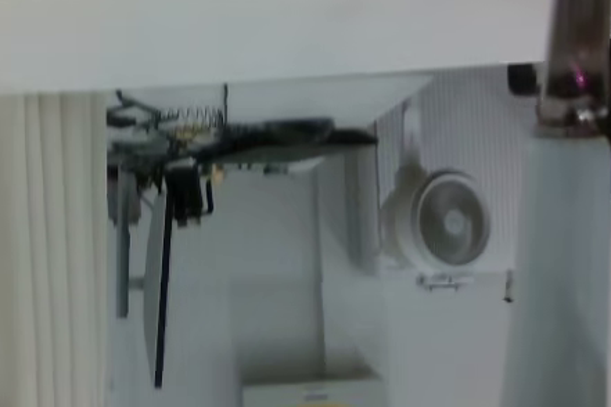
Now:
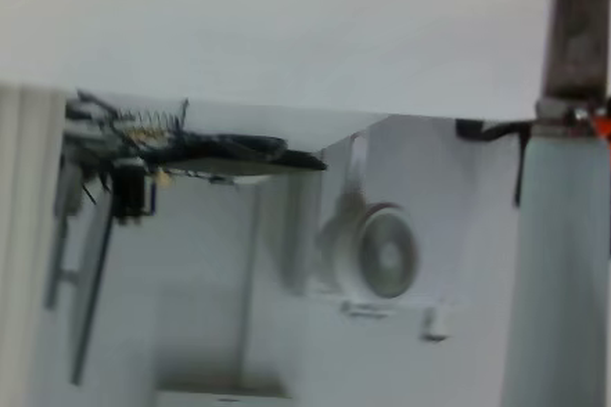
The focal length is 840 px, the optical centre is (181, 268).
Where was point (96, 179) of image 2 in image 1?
[151, 184]
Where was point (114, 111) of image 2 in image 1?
[157, 113]
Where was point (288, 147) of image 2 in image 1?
[336, 125]
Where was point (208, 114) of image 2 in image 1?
[250, 101]
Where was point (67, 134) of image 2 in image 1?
[115, 143]
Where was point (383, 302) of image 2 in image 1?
[456, 270]
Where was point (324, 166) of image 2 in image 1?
[376, 140]
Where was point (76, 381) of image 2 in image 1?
[159, 385]
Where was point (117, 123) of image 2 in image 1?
[161, 125]
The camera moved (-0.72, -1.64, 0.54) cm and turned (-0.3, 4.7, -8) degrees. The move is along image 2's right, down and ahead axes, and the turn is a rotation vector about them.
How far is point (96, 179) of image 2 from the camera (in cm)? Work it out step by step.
In image 1: (151, 184)
Lens distortion: small
Without the rotation = (151, 184) rotated by (0.3, -4.7, 8) degrees = (94, 171)
Shift in y = 171 − 179 = -8 px, too small to triangulate
Estimated depth ≈ 230.2 cm
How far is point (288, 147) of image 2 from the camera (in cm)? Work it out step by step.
In image 1: (336, 125)
Lens distortion: small
Without the rotation = (336, 125) rotated by (0.3, -4.7, 8) degrees = (284, 140)
Shift in y = 140 − 147 = -7 px, too small to triangulate
Estimated depth ≈ 179.2 cm
